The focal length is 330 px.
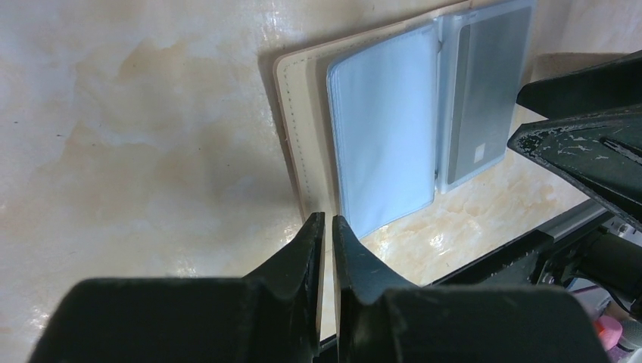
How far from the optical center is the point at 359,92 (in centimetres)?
13.3

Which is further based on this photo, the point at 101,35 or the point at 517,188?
the point at 517,188

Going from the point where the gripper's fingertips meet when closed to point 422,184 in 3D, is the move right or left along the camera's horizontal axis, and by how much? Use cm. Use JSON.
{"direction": "right", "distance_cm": 5.3}

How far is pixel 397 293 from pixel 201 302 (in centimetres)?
1.9

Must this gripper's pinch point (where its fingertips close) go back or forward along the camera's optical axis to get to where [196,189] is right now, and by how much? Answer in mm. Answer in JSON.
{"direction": "back", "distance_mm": 24}

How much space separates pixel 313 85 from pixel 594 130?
0.399 ft

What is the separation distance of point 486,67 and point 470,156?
5.0 cm

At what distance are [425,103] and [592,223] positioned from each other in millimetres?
361

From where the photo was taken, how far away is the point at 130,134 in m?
0.10

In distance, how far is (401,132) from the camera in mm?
154

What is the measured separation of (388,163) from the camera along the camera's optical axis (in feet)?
0.52

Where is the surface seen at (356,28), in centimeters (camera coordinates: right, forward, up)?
(1.2, 13.0, 6.1)

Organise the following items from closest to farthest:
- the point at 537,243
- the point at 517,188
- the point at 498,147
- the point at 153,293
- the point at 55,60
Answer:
1. the point at 153,293
2. the point at 55,60
3. the point at 498,147
4. the point at 517,188
5. the point at 537,243

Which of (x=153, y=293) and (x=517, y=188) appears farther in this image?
(x=517, y=188)

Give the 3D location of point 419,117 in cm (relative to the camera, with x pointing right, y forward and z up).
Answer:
(4.4, 15.6, 3.1)

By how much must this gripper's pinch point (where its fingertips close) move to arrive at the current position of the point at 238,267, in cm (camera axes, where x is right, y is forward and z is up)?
(-4.1, 0.2, -2.0)

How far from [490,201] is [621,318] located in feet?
2.24

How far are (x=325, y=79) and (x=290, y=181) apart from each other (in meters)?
0.05

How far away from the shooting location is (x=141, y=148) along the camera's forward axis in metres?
0.11

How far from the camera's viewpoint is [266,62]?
11.7 centimetres

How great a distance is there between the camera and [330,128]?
0.455 ft

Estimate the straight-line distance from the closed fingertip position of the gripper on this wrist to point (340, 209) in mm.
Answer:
16

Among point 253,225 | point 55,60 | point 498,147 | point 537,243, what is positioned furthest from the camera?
point 537,243

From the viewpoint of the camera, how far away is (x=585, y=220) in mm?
373

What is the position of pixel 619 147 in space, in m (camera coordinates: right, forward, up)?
(0.125, 0.137, 0.015)

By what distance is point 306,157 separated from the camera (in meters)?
0.14

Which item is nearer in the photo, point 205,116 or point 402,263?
point 205,116
